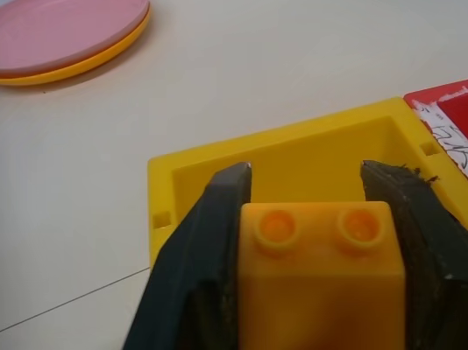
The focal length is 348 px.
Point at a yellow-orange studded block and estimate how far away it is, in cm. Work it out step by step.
Position in the image: (322, 272)
Edges: (239, 275), (405, 275)
Size in the image = 405 - 239 = 166 px
True size ≈ 3.2 cm
Depth = focal length * true size / size in the image = 348 * 3.2 / 166 = 6.7 cm
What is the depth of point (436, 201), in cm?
7.4
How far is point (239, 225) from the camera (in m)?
0.073
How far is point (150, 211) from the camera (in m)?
0.128
